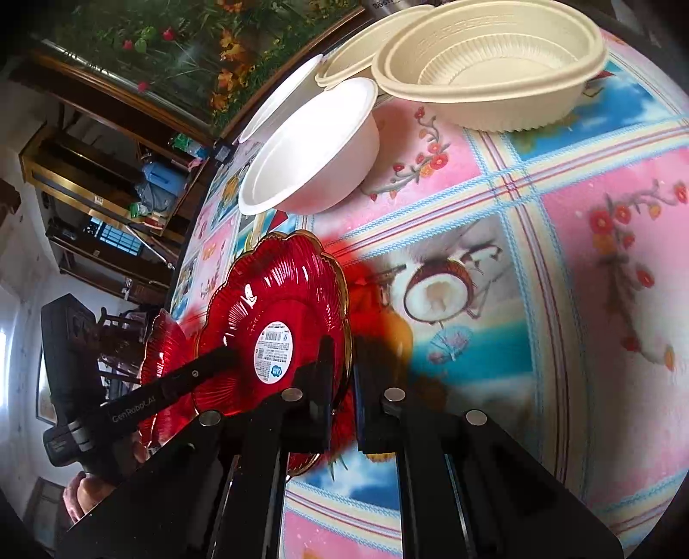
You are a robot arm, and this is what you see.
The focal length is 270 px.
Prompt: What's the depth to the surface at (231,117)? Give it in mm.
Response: Around 1170 millimetres.

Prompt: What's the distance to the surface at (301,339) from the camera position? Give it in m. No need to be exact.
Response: Around 0.16 metres.

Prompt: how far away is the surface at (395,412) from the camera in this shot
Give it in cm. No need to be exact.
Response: Around 7 centimetres.

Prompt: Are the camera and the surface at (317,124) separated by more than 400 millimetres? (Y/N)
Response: N.

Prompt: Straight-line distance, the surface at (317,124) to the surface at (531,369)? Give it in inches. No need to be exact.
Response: Around 9 inches.

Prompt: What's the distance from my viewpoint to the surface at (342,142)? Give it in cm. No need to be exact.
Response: Around 12 centimetres.

